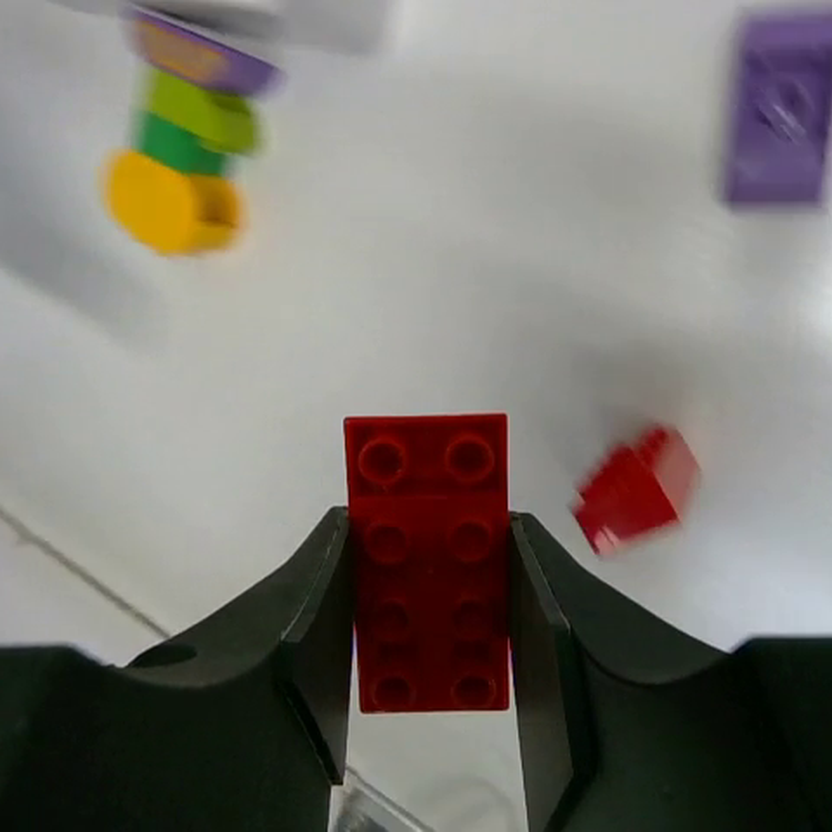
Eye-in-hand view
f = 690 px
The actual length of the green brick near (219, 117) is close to 5.1 centimetres.
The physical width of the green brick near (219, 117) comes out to 1.9 centimetres.
